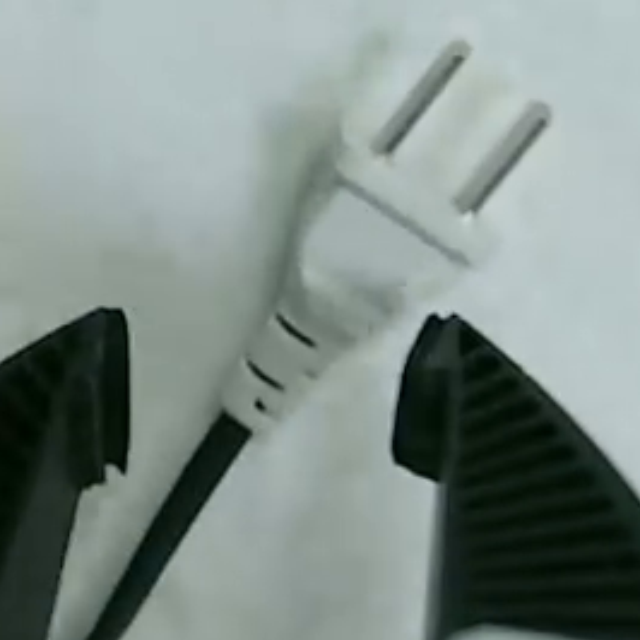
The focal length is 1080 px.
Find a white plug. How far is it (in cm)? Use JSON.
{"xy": [434, 135], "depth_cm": 13.0}
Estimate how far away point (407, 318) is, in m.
0.13
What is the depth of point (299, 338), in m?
0.14
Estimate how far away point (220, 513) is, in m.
0.14
